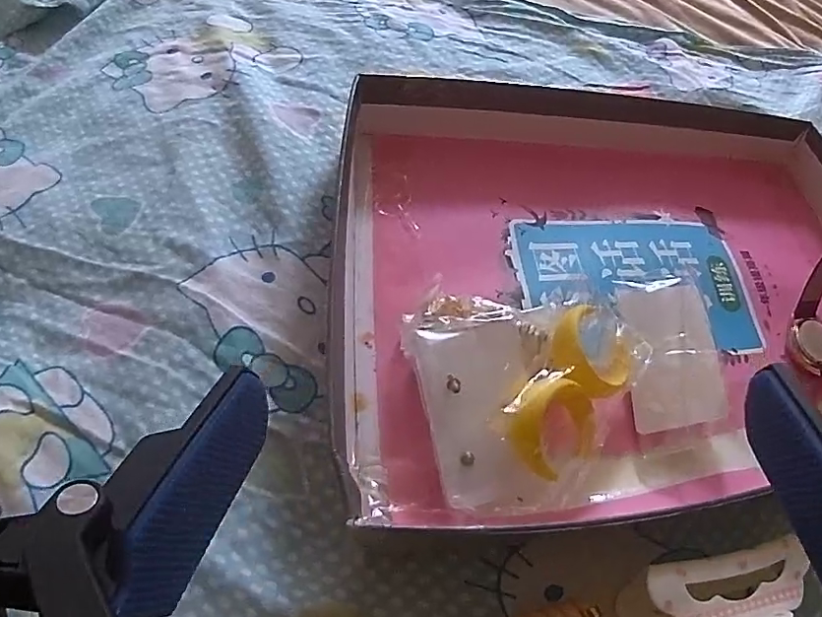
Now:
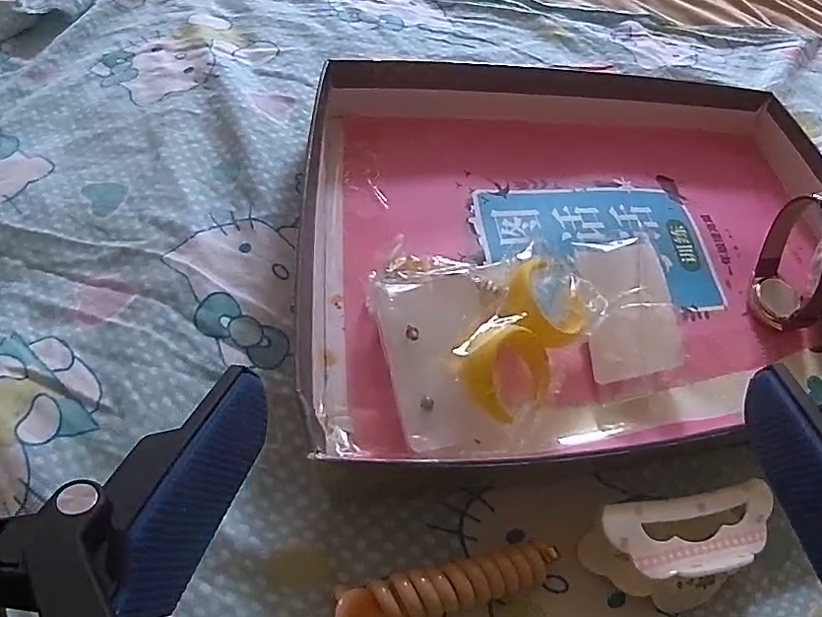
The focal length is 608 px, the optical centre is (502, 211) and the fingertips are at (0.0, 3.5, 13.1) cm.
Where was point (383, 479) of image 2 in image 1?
[420, 538]
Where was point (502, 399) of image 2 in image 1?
[548, 457]
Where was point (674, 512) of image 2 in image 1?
[717, 571]
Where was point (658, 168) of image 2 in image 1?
[696, 199]
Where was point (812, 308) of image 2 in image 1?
out of view
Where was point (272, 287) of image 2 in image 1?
[297, 322]
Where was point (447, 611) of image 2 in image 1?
out of view
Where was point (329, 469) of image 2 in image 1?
[366, 533]
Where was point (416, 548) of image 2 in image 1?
[453, 606]
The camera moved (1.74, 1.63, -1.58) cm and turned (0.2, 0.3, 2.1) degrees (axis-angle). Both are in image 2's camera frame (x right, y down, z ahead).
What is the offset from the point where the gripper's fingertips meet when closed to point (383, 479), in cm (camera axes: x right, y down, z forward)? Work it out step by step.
Match in image 1: (420, 538)
Lens distortion: too large to triangulate
Depth by eye ≈ 18.5 cm
Right of the camera ≈ -3.9 cm
Down from the camera ≈ 8.9 cm
Offset = (right, down, depth) − fingertips = (-3.9, 8.9, 18.5) − (0.0, 3.5, 13.1) = (-3.9, 5.4, 5.4) cm
Would closing now pinch that exact spot? no
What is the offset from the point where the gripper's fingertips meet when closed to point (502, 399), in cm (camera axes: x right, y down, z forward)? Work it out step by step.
Match in image 1: (548, 457)
Lens distortion: too large to triangulate
Depth by eye ≈ 21.4 cm
Right of the camera ≈ 0.0 cm
Down from the camera ≈ 6.9 cm
Offset = (right, down, depth) − fingertips = (0.0, 6.9, 21.4) − (0.0, 3.5, 13.1) = (0.0, 3.4, 8.3) cm
Would closing now pinch that exact spot? no
